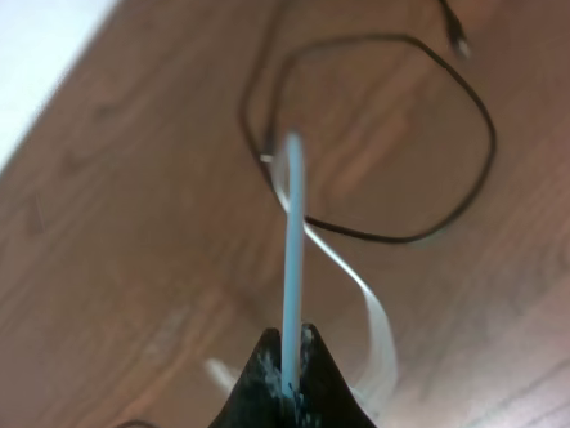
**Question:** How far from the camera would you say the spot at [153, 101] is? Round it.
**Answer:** Approx. 18 inches.

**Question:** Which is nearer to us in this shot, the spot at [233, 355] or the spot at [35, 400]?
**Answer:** The spot at [233, 355].

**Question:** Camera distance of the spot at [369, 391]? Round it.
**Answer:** Approx. 15 inches.

